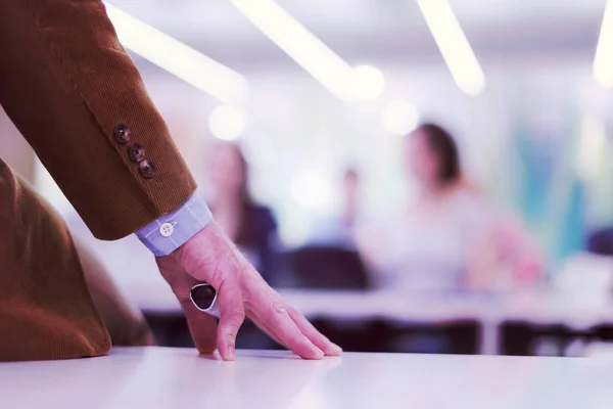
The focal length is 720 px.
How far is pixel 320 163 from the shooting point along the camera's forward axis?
22.2 ft

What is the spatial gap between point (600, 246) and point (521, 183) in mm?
853

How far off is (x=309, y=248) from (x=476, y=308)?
1.62 meters

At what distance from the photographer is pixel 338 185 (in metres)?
6.69

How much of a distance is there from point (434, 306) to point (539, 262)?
9.73 ft

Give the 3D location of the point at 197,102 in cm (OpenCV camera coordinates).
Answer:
(-105, -98, 696)

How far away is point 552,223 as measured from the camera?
20.6 feet

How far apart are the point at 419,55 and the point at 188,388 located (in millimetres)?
6260

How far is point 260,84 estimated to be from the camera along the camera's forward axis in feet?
22.6

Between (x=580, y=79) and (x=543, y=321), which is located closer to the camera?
(x=543, y=321)

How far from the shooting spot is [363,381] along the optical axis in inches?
22.3

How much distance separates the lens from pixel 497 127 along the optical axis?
645 centimetres

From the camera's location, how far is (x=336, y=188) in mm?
6660

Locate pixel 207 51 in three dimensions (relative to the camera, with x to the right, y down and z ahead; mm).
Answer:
(-886, -1373, 6504)

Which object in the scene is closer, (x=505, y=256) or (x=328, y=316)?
(x=328, y=316)

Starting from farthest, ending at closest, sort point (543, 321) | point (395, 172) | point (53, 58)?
point (395, 172) > point (543, 321) > point (53, 58)

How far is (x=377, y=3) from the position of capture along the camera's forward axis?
547cm

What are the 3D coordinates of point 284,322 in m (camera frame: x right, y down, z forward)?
(-0.02, 0.13, 0.81)

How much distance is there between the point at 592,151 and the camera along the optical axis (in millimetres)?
6289

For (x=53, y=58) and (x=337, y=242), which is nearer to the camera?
(x=53, y=58)

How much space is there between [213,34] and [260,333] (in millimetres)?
2995

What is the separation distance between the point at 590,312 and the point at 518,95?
3026 millimetres

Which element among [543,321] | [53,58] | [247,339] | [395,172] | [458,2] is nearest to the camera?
[53,58]
